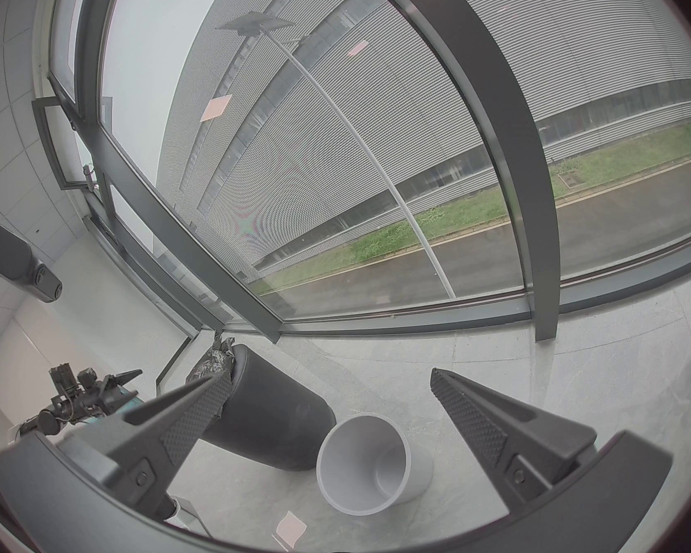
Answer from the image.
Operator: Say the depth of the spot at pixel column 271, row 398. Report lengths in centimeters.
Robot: about 52.2 cm
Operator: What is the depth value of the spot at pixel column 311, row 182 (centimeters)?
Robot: about 59.2 cm
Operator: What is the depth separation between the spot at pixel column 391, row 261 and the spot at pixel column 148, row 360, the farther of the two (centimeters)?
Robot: about 180.0 cm
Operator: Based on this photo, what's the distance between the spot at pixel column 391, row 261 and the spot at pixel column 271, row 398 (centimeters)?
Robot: about 55.1 cm
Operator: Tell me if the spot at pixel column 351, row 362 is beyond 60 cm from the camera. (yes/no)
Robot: yes
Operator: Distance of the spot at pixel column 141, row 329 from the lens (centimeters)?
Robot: about 256.5 cm
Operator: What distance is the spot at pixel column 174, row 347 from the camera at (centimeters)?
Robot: about 294.6 cm
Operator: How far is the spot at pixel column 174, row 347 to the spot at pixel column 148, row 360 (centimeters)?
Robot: about 51.1 cm
